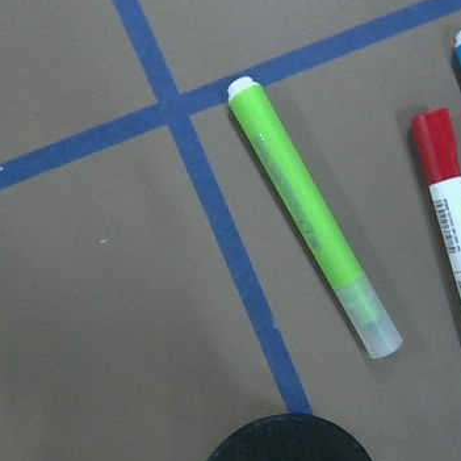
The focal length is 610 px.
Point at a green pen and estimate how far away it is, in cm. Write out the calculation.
Pixel: (250, 103)
Endpoints: (236, 80), (388, 353)
Apparent size = √((388 − 236)² + (353 − 80)²) = 312 px
Real size ≈ 13.2 cm
Depth = focal length × real size / apparent size = 610 × 13.2 / 312 = 25.8 cm
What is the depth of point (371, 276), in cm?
27.2
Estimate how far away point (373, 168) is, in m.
0.27
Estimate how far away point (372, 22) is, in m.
0.28
